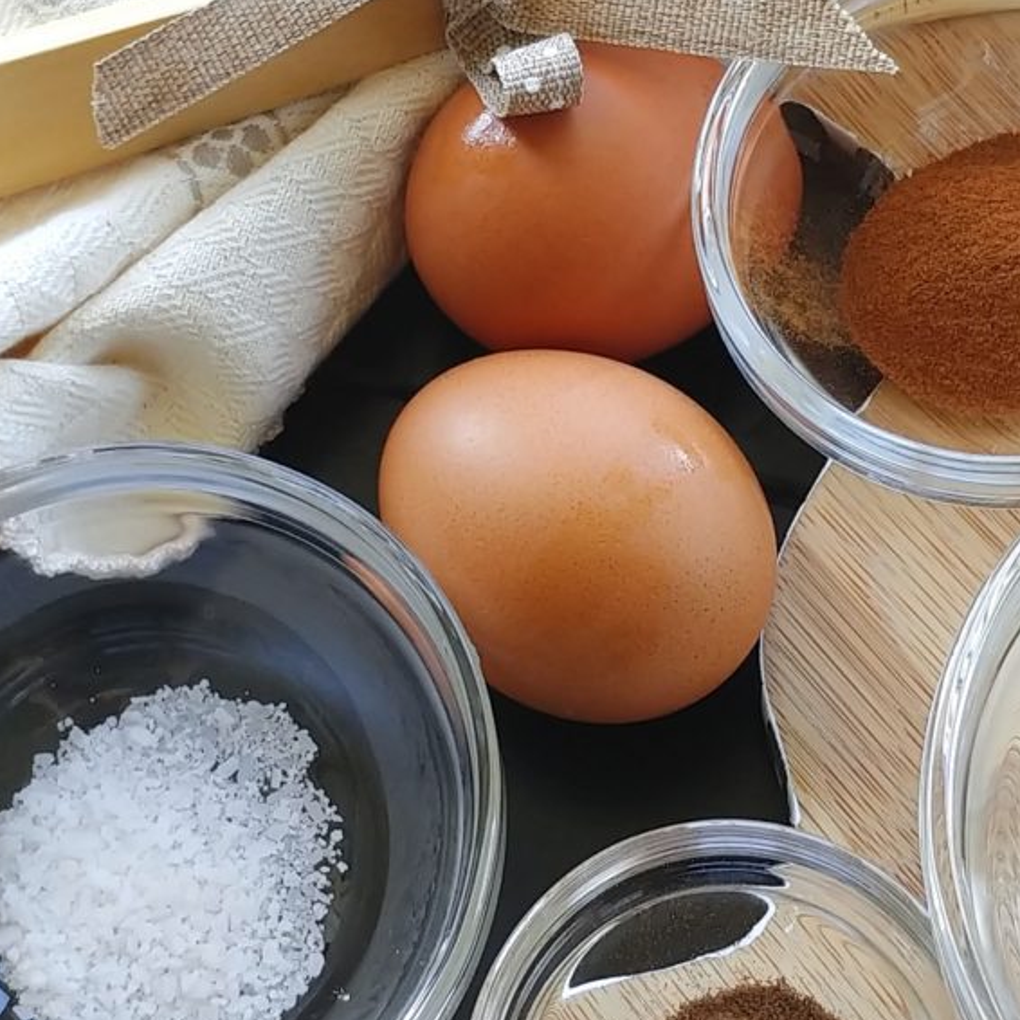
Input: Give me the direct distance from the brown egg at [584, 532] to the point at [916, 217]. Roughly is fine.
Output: 0.07 m
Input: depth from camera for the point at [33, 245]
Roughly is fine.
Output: 0.42 m
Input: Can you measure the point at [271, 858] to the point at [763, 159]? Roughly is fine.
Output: 0.12 m
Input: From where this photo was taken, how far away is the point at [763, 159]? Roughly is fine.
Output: 0.43 m
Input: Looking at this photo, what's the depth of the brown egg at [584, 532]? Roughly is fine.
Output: 0.39 m
